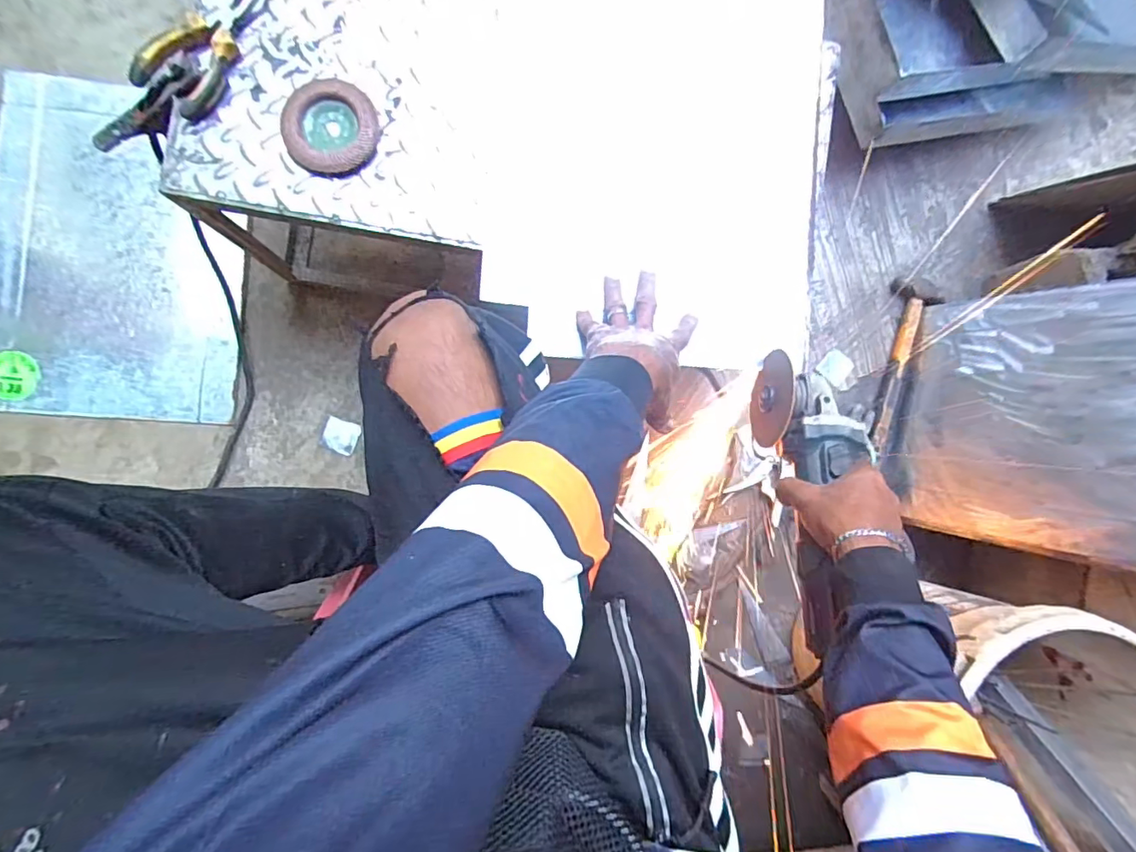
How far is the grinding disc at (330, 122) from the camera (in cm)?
53.3
